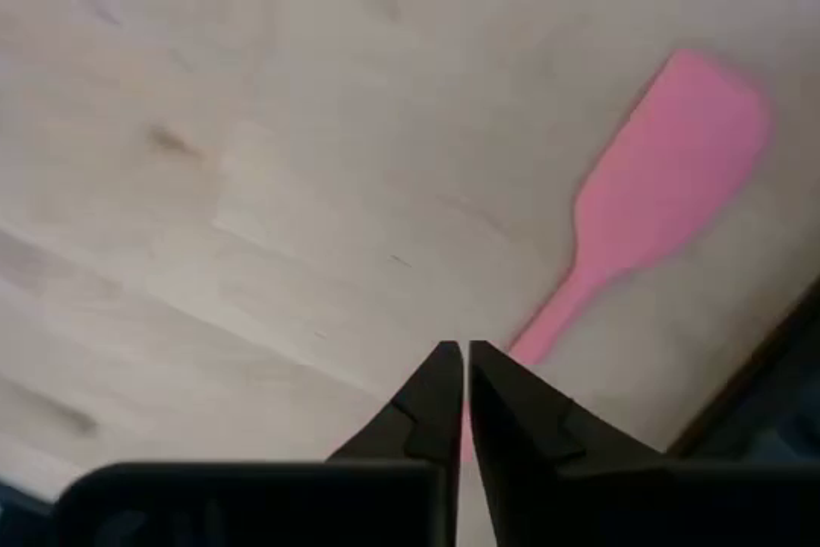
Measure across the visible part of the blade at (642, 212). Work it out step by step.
Physical size ≈ 12.0 cm
Edges: (540, 362), (737, 73)
Size in pixels = √((737 - 540)² + (362 - 73)²) = 350 px
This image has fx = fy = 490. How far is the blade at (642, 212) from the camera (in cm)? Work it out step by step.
Distance = focal length × physical size / size in pixels = 490 × 12.0 / 350 = 16.8 cm
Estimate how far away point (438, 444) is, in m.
0.062
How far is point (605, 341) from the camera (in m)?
0.194
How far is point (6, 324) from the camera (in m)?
0.258
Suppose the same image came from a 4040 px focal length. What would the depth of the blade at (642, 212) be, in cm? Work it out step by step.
Distance = focal length × physical size / size in pixels = 4040 × 12.0 / 350 = 138.5 cm
